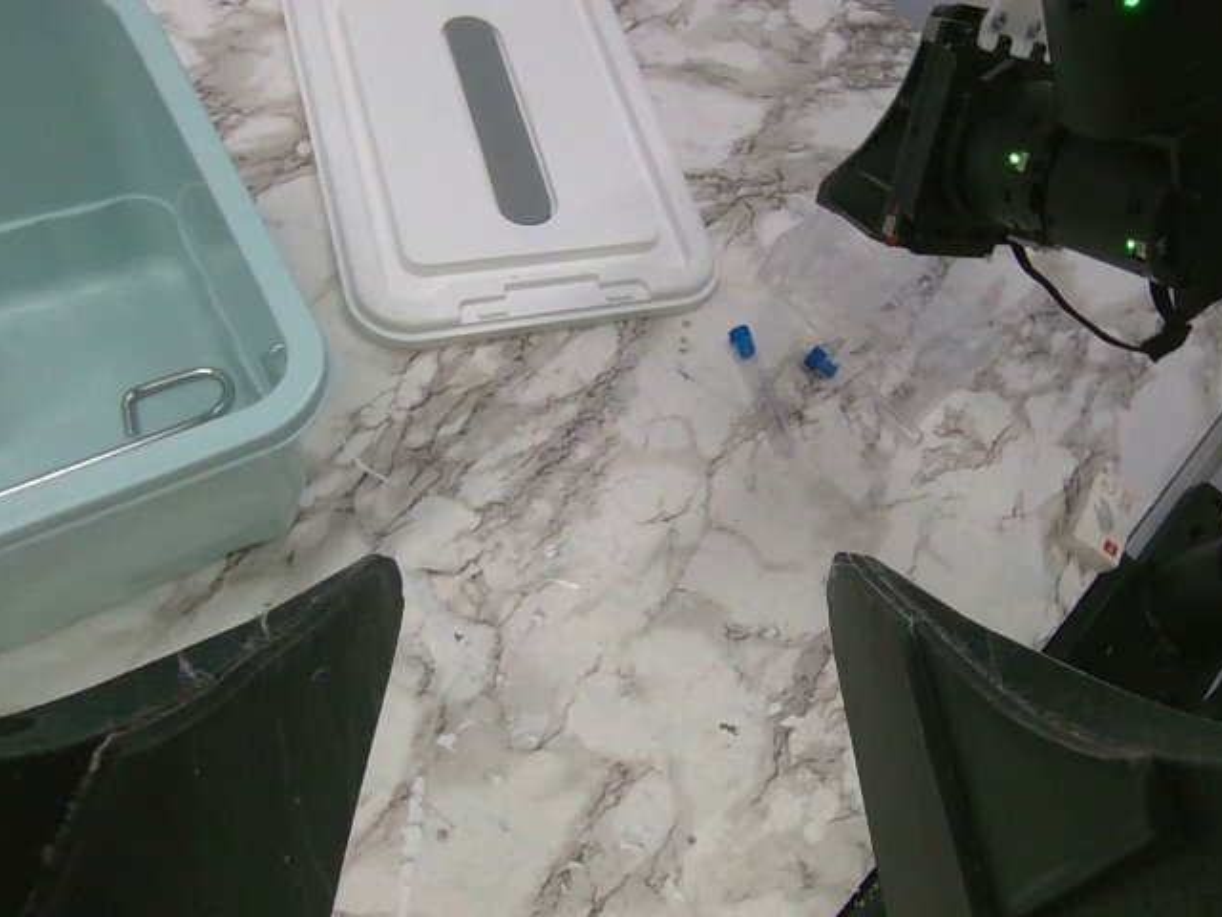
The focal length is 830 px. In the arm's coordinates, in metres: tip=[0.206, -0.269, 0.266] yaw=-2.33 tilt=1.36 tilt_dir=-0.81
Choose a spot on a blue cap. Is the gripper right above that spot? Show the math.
Blue cap: pixel (743, 344)
Spot straight below the gripper: (499, 766)
Offset right in the image ~ 0.120 m
Offset up in the image ~ 0.237 m
Image right, in the arm's axes = (cos(yaw), sin(yaw)) = (cos(-2.33), sin(-2.33)) = (-0.688, -0.725)
Image up, in the arm's axes = (-sin(yaw), cos(yaw)) = (0.725, -0.688)
Move = offset right * image right + offset up * image up = 0.120 * (-0.688, -0.725) + 0.237 * (0.725, -0.688) = (0.089, -0.250) m
Goal = tip + move = (0.206, -0.269) + (0.089, -0.250) = (0.295, -0.519) m
Length of the move = sqrt(0.089**2 + (-0.250)**2) = 0.265 m
Lined up (within 0.02 m)? 0.265 >= 0.02, so no
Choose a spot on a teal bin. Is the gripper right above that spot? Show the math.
Teal bin: pixel (58, 243)
Spot straight below the gripper: (499, 766)
Offset right in the image ~ -0.227 m
Offset up in the image ~ 0.219 m
Image right, in the arm's axes = (cos(yaw), sin(yaw)) = (cos(-2.33), sin(-2.33)) = (-0.688, -0.725)
Image up, in the arm's axes = (-sin(yaw), cos(yaw)) = (0.725, -0.688)
Move = offset right * image right + offset up * image up = -0.227 * (-0.688, -0.725) + 0.219 * (0.725, -0.688) = (0.315, 0.014) m
Goal = tip + move = (0.206, -0.269) + (0.315, 0.014) = (0.521, -0.255) m
Length of the move = sqrt(0.315**2 + 0.014**2) = 0.315 m
Lined up (within 0.02 m)? 0.315 >= 0.02, so no
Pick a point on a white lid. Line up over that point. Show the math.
White lid: pixel (518, 239)
Spot straight below the gripper: (499, 766)
Offset right in the image ~ -0.016 m, after correcting for the viewing angle (in raw pixels, the point is right of the landing spot)
Offset up in the image ~ 0.278 m
Image right, in the arm's axes = (cos(yaw), sin(yaw)) = (cos(-2.33), sin(-2.33)) = (-0.688, -0.725)
Image up, in the arm's axes = (-sin(yaw), cos(yaw)) = (0.725, -0.688)
Move = offset right * image right + offset up * image up = -0.016 * (-0.688, -0.725) + 0.278 * (0.725, -0.688) = (0.213, -0.180) m
Goal = tip + move = (0.206, -0.269) + (0.213, -0.180) = (0.419, -0.449) m
Length of the move = sqrt(0.213**2 + (-0.180)**2) = 0.279 m
Lined up to begin with (within 0.02 m)? 0.279 >= 0.02, so no
